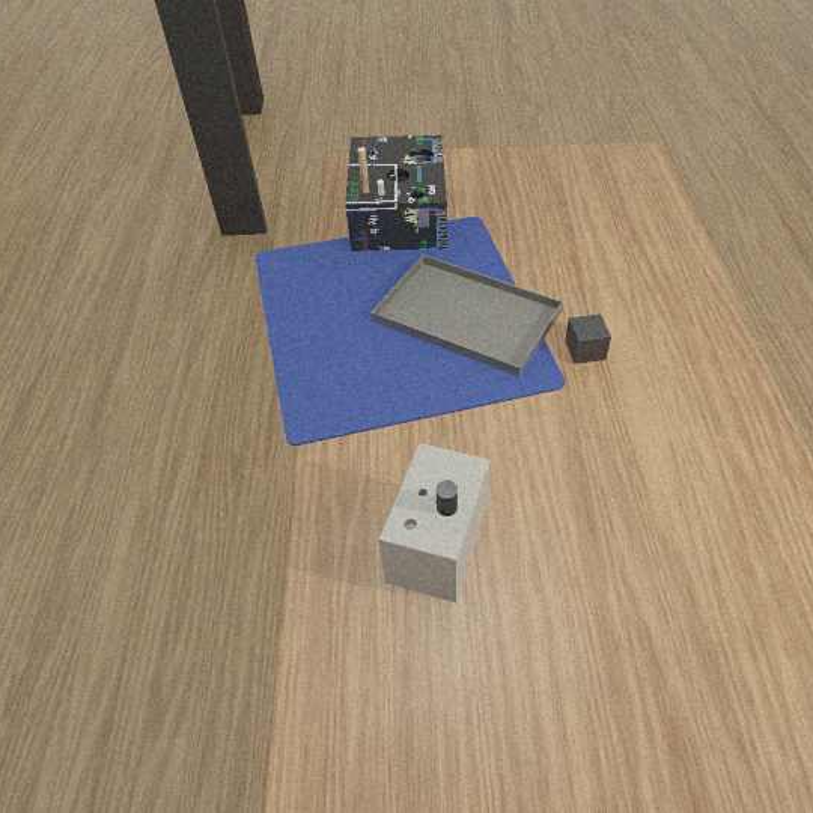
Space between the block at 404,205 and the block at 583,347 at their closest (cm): 21.3 cm
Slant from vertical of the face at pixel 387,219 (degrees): 0°
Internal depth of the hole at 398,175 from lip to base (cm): 1.1 cm
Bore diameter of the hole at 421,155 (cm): 3.3 cm
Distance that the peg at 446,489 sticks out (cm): 2.6 cm
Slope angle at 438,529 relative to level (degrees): 0°
